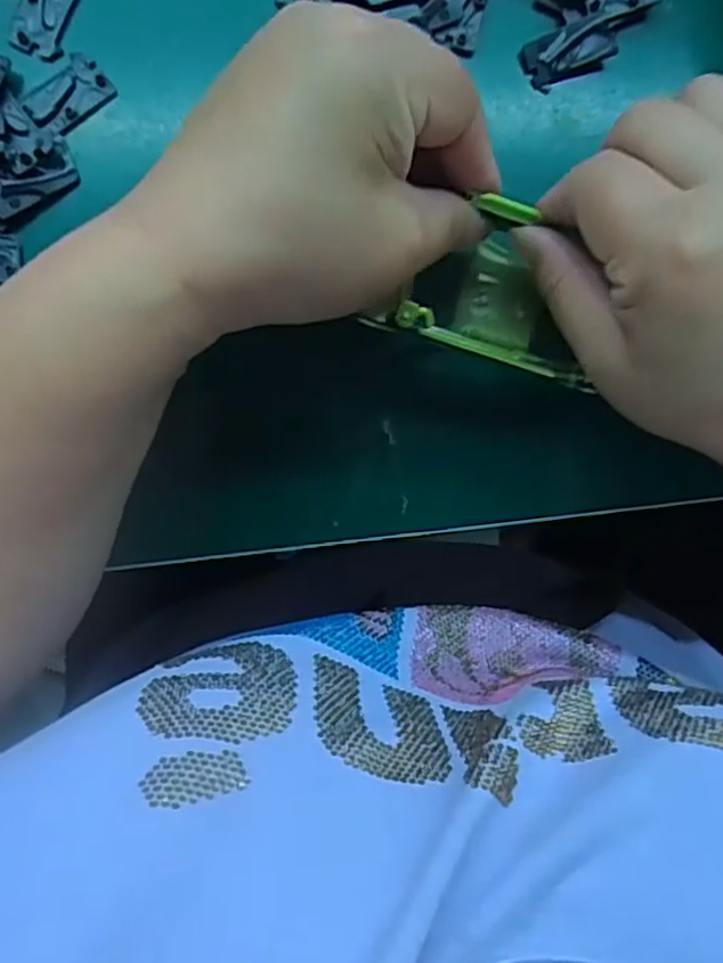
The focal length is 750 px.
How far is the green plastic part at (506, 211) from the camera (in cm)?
25.9
